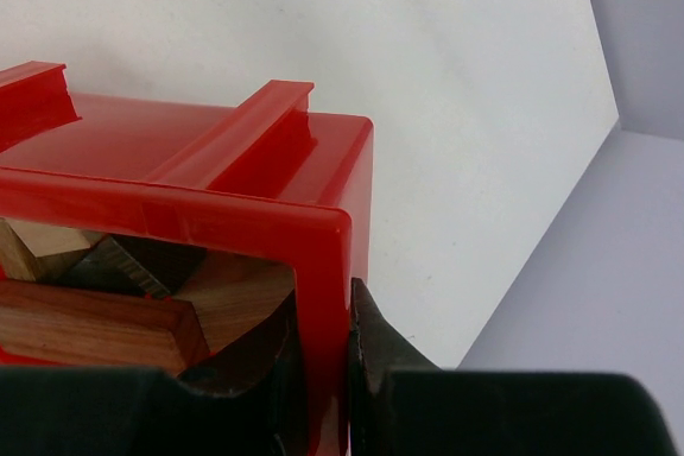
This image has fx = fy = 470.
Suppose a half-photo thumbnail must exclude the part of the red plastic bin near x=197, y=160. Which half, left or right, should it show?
right
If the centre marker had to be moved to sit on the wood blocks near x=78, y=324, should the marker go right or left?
left
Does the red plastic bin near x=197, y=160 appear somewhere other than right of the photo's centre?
yes
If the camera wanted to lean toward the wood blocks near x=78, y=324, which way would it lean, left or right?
left
